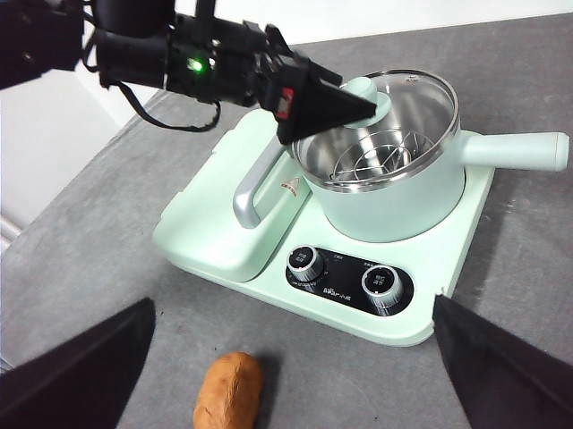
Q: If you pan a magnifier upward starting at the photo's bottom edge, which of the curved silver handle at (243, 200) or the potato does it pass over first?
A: the potato
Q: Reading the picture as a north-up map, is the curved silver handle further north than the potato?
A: yes
